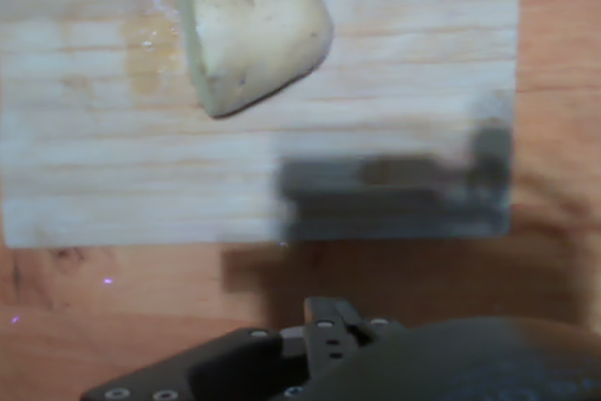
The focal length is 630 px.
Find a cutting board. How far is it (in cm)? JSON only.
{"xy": [367, 156], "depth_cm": 40.2}
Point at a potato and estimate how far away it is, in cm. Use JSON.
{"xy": [256, 20], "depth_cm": 33.6}
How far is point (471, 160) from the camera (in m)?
0.40
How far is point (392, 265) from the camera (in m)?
0.43
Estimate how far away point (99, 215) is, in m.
0.43
